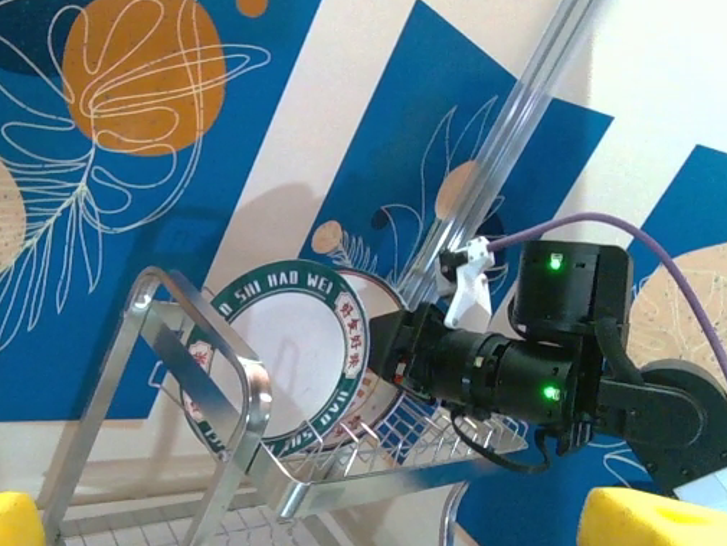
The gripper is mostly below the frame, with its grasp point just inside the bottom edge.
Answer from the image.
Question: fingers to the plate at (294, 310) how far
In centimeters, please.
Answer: 40.4

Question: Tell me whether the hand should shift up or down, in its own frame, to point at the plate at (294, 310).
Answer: down

